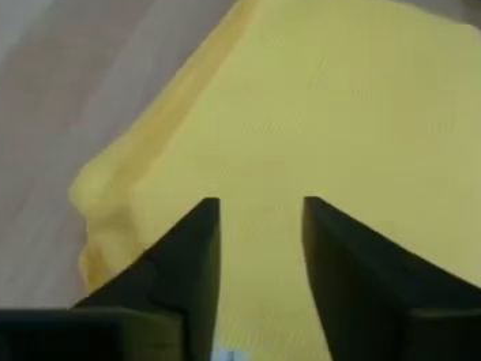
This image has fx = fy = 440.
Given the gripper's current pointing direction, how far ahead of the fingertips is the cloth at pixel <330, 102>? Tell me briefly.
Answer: 121 mm from the fingertips.
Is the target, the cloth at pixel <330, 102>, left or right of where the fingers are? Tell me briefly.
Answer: Right.
